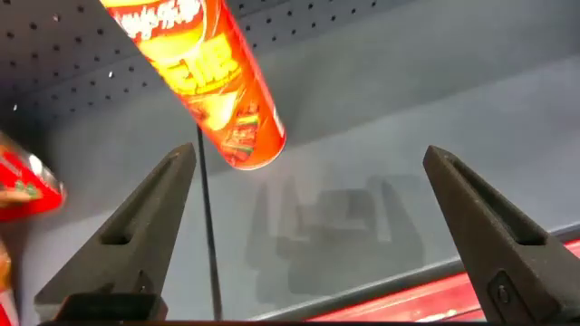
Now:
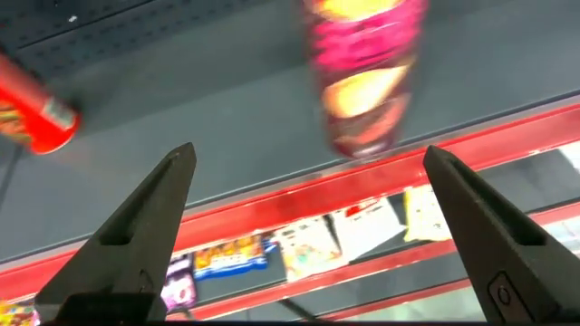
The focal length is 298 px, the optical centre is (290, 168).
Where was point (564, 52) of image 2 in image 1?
out of view
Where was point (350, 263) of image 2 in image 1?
hidden
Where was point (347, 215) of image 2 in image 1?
hidden
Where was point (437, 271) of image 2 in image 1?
hidden
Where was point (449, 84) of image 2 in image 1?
out of view
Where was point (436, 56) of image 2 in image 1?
out of view
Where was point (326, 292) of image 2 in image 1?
hidden
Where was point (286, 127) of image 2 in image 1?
out of view
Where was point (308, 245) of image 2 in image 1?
hidden
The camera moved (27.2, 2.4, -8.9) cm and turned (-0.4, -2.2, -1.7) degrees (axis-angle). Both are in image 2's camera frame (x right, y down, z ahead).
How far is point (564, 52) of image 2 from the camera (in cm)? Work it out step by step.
In image 1: out of view, so can't triangulate
Depth by eye ~ 27.4 cm
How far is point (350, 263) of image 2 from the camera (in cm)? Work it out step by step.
In image 1: hidden, so can't triangulate
Depth by eye ~ 62.2 cm
